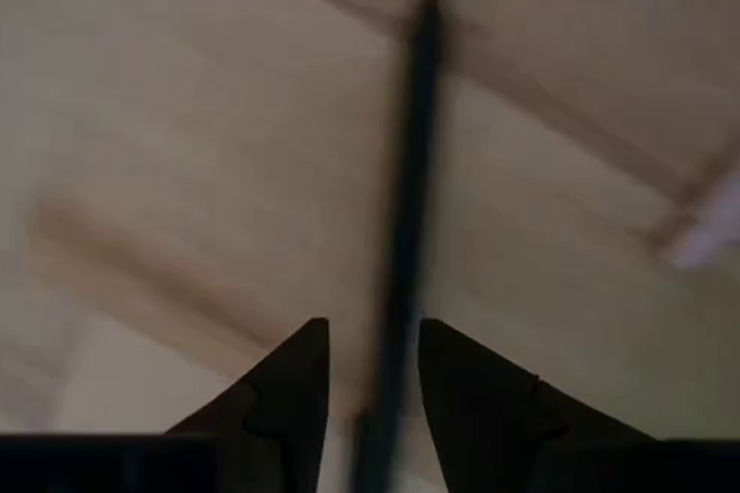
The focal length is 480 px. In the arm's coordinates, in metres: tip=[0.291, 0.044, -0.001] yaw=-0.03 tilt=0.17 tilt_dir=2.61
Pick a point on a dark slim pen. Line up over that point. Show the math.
Dark slim pen: pixel (409, 211)
Where the gripper would land: (387, 322)
Error right in the image ≈ 0.005 m
Error up in the image ≈ 0.028 m
Image right, in the arm's axes = (cos(yaw), sin(yaw)) = (cos(-0.03), sin(-0.03)) = (1.000, -0.030)
Image up, in the arm's axes = (-sin(yaw), cos(yaw)) = (0.030, 1.000)
Move = error right * image right + error up * image up = 0.005 * (1.000, -0.030) + 0.028 * (0.030, 1.000) = (0.006, 0.028) m
Target = tip + move = (0.291, 0.044) + (0.006, 0.028) = (0.297, 0.072) m
Length of the move = sqrt(0.006^2 + 0.028^2) = 0.029 m
Lined up already (within 0.02 m)? 0.029 >= 0.02, so no
